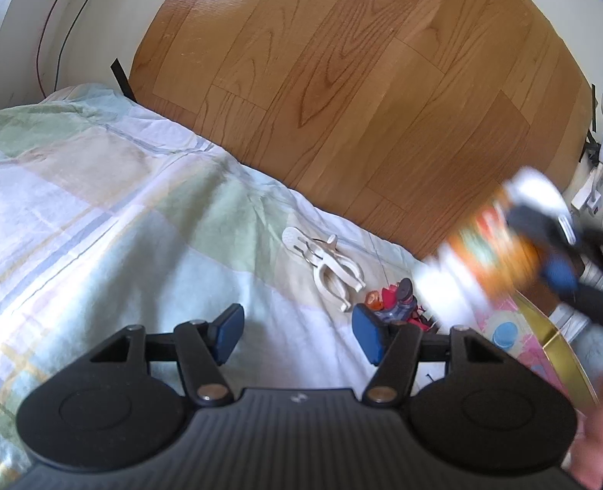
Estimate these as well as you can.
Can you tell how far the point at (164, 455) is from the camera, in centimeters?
3.9 centimeters
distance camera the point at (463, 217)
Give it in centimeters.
43.9 centimeters
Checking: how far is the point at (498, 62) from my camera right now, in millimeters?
288 millimeters
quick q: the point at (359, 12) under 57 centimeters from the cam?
Yes
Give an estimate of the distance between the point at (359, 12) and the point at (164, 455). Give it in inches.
17.1 inches
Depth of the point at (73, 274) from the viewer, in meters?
0.115 meters
